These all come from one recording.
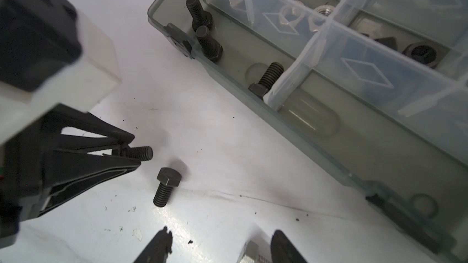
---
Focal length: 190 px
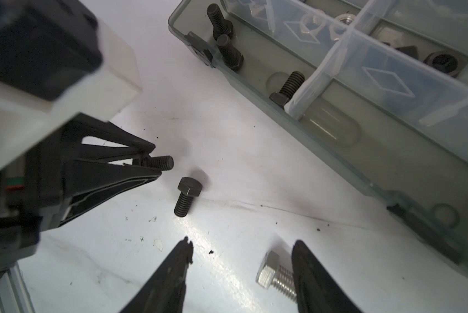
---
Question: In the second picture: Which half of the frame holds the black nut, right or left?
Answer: Right.

